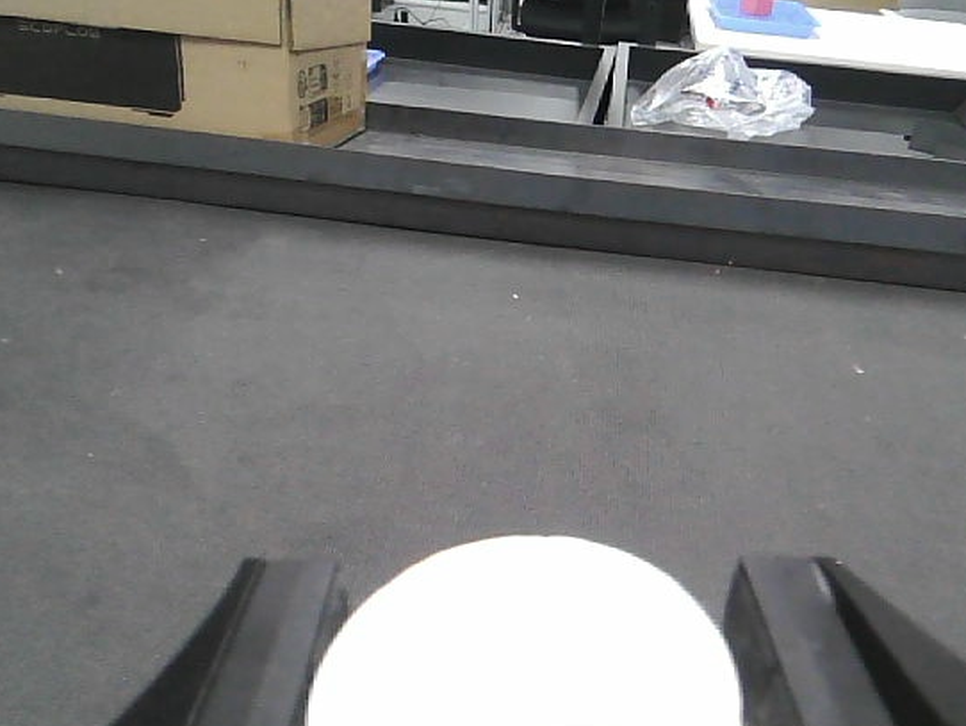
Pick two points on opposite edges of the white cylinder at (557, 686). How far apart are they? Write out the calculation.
Actual size ≈ 4.7 cm
Opposite edges: (312, 686), (738, 686)
Apparent size = 738 − 312 = 426 px
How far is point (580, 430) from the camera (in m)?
0.66
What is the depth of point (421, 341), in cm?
75.5
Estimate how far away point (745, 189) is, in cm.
108.5
